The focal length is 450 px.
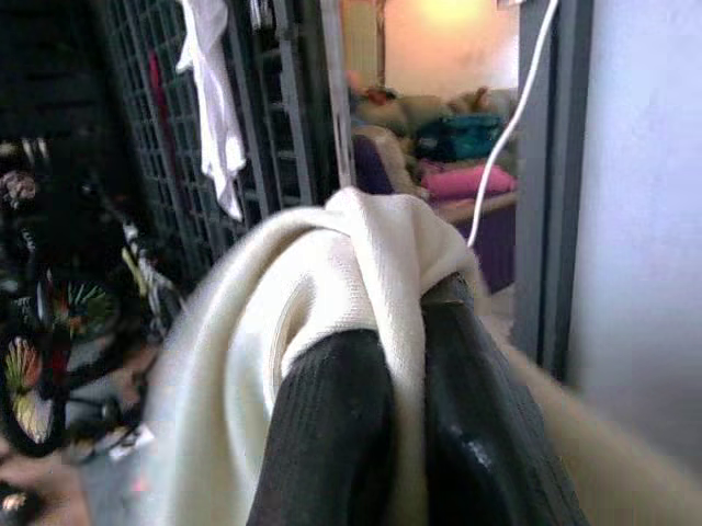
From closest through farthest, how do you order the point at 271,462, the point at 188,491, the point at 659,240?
the point at 271,462 → the point at 188,491 → the point at 659,240

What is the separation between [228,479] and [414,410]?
0.04 metres

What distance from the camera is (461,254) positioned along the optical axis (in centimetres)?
9.4

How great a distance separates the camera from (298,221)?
0.09 meters

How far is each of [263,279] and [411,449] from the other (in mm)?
46

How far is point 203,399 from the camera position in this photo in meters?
0.09

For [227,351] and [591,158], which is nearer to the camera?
[227,351]

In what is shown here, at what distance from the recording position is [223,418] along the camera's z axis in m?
0.09

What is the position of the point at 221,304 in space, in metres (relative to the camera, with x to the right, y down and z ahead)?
(-0.027, 0.009, 0.092)

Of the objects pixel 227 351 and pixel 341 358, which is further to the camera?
pixel 227 351

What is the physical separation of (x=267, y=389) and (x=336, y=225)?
34 mm

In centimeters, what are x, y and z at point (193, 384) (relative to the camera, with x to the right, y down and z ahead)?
(-3.1, 2.5, 8.7)

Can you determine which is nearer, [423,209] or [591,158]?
[423,209]

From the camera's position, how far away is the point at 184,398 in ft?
0.28

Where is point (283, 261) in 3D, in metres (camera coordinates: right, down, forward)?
(-0.014, 0.001, 0.091)

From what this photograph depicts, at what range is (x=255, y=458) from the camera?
84 mm

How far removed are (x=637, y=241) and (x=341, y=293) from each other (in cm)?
72.3

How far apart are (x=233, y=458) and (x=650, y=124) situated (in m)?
0.69

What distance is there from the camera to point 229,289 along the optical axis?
9.3 centimetres

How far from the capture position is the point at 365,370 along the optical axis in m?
0.06

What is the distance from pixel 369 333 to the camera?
6.8 centimetres

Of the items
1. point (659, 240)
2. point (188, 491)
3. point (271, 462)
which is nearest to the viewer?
point (271, 462)
